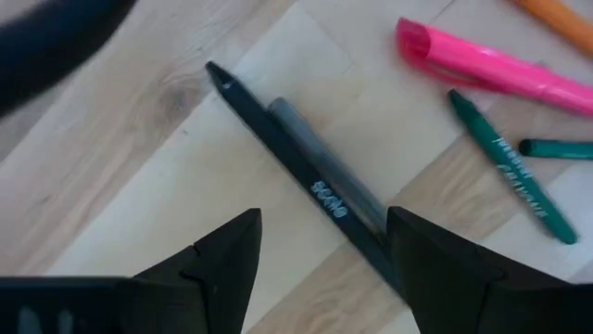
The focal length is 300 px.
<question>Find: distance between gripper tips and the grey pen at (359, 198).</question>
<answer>1.1 inches.</answer>
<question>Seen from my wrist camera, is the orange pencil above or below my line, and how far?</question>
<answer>2.8 inches up.</answer>
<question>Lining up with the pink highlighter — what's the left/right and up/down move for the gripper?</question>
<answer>2.7 inches to the right / 2.0 inches up.</answer>
